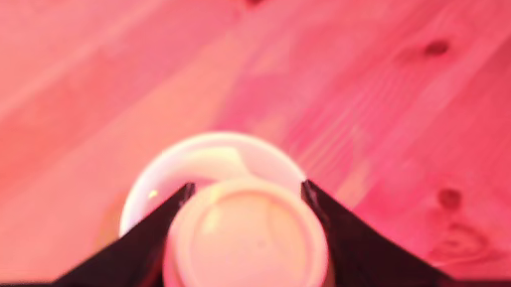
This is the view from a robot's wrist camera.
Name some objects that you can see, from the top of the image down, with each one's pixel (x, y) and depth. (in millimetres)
1. dark object: [434, 48], 315 mm
2. white bowl: [261, 159], 198 mm
3. dark object: [449, 200], 271 mm

